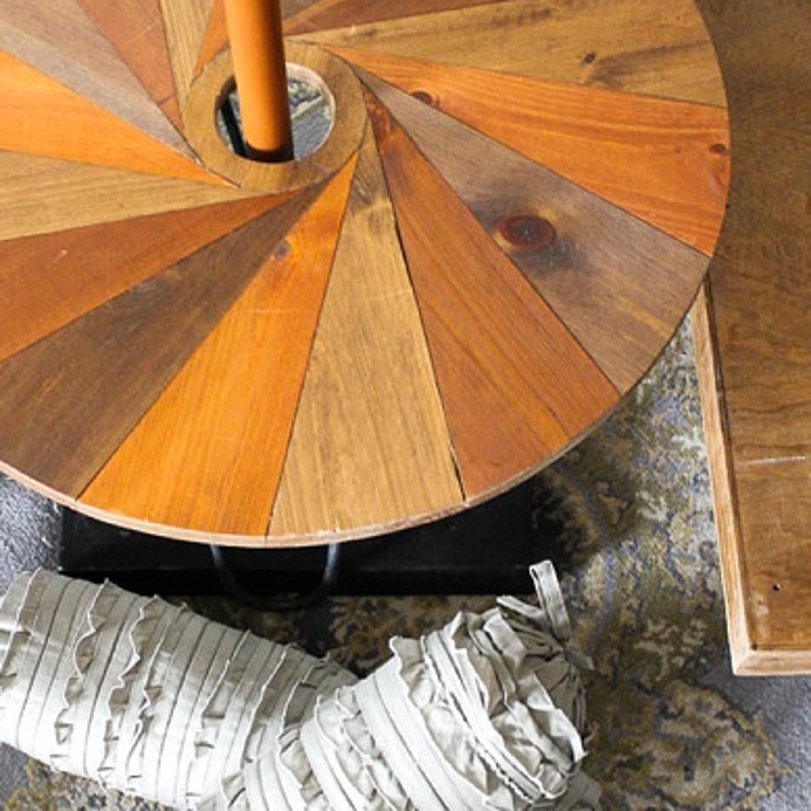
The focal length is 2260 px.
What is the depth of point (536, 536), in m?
2.283
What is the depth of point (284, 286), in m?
1.746
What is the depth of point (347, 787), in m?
1.914
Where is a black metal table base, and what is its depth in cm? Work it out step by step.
Location: (322, 568)
Edge pixels: (63, 568), (543, 555)
Size in the image = √((543 - 63)² + (568 - 555)²) = 480 px
True size ≈ 47.0 cm
Depth = focal length · true size / size in the image = 2260 · 47.0 / 480 = 221.3 cm
